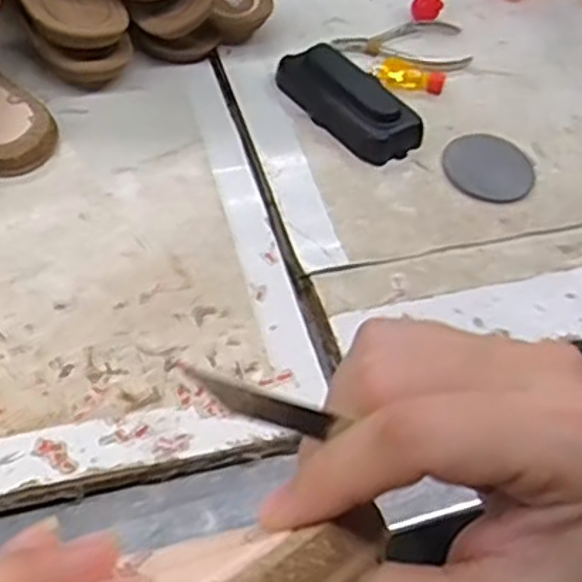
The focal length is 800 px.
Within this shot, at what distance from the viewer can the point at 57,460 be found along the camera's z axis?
1.201 ft

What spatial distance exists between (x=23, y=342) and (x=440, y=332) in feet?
0.855

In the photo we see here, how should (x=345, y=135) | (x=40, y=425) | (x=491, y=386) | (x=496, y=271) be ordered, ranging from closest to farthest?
1. (x=491, y=386)
2. (x=40, y=425)
3. (x=496, y=271)
4. (x=345, y=135)

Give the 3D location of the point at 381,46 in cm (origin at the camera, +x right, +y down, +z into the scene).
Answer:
(6.6, -18.1, 57.6)

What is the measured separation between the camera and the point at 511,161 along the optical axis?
0.521 metres

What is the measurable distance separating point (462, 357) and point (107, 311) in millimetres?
262

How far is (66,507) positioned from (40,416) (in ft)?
0.141

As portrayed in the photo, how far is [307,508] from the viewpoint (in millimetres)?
183

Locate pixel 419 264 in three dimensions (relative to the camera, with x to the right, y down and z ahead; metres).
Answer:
(0.074, -0.016, 0.459)

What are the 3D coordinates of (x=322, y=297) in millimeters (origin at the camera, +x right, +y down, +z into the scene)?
(18, 3, 441)

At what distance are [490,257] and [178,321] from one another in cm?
18.7

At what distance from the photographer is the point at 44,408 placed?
382 millimetres

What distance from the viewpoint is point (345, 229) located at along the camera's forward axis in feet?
1.547

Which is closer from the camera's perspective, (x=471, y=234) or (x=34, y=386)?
(x=34, y=386)

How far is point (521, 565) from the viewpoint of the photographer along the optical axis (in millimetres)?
191

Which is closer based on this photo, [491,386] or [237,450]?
[491,386]

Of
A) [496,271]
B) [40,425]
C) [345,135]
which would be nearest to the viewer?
[40,425]

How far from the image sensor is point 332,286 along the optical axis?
44.4 cm

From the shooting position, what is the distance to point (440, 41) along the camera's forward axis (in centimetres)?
59.3

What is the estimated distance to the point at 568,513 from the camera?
0.185m

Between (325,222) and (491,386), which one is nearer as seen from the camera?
(491,386)

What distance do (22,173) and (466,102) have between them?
306mm

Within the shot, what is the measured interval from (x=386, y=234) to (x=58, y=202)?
7.58 inches
